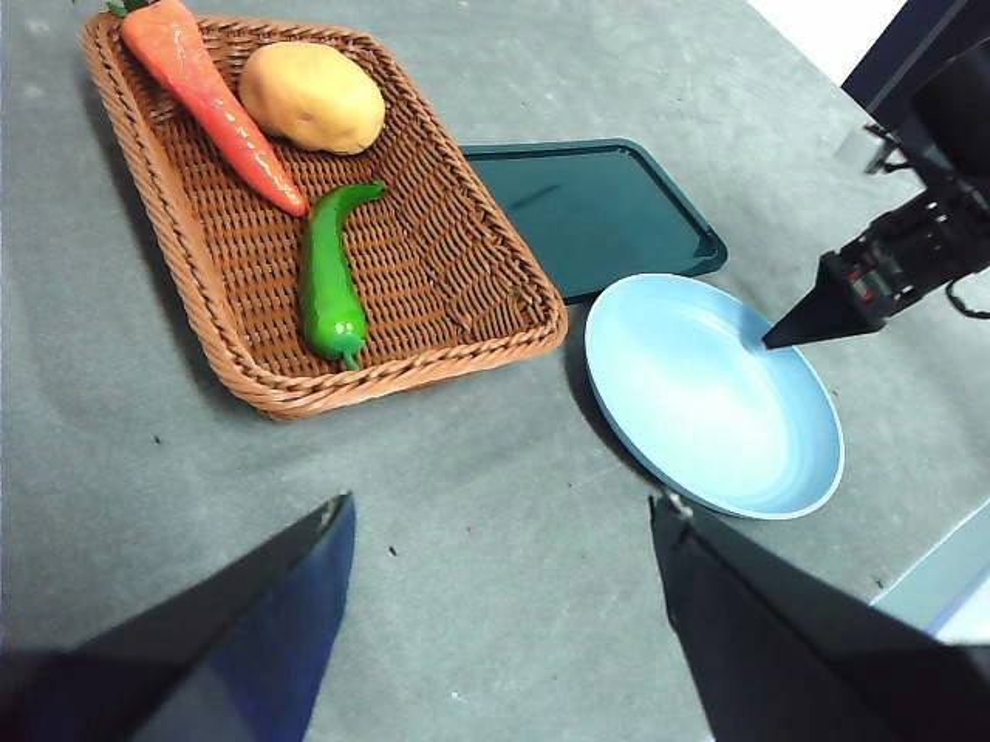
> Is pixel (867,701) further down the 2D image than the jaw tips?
yes
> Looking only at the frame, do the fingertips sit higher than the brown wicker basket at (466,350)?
no
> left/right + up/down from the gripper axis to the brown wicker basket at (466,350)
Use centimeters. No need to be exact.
2 left / 4 down
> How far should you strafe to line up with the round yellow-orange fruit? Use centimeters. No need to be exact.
12 left
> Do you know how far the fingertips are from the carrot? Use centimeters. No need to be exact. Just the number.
36
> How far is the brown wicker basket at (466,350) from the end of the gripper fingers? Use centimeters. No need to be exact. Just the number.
22
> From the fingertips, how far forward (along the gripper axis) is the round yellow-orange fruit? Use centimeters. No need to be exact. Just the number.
35
